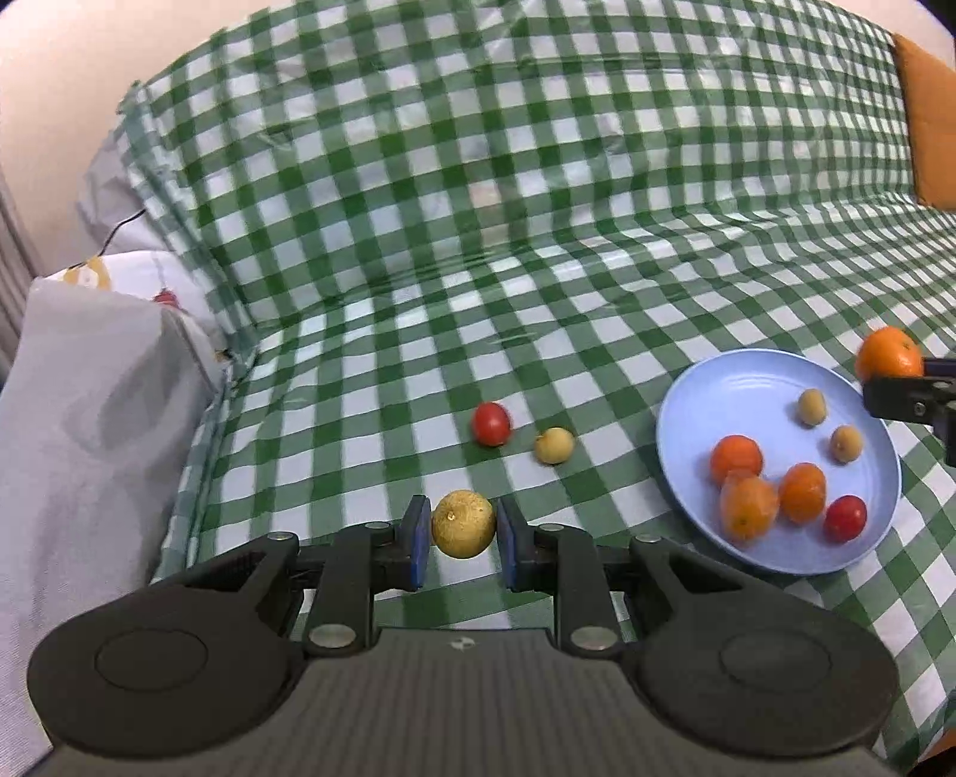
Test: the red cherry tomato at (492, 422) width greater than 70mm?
No.
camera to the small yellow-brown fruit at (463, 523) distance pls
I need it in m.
Approximately 0.132m.
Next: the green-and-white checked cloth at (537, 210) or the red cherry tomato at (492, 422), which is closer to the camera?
The red cherry tomato.
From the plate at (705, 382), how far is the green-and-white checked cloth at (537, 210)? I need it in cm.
Approximately 31.9cm.
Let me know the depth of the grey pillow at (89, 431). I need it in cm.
Approximately 24.7cm.
